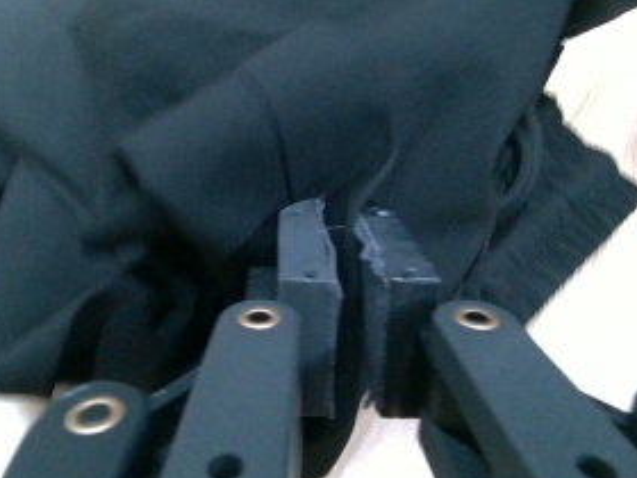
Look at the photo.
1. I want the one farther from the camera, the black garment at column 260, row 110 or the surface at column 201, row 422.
the black garment at column 260, row 110
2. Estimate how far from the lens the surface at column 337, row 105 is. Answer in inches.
4.5 inches
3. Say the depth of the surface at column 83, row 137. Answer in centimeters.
13.5 centimeters
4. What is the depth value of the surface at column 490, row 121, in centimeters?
15.1 centimeters
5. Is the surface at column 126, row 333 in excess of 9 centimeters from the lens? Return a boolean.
true
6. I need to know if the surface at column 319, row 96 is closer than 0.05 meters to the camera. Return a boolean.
false
